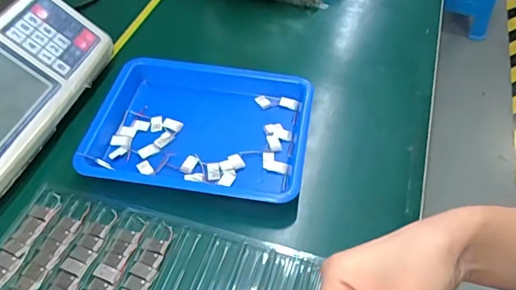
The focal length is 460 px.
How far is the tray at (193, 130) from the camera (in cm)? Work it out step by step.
Opposite edges: (93, 118), (306, 147)
Real size ≈ 22.5 cm
Size in the image = sqrt((306 - 93)^2 + (147 - 118)^2) = 215 px
Distance from the camera = focal length * real size / size in the image = 460 * 22.5 / 215 = 48.1 cm
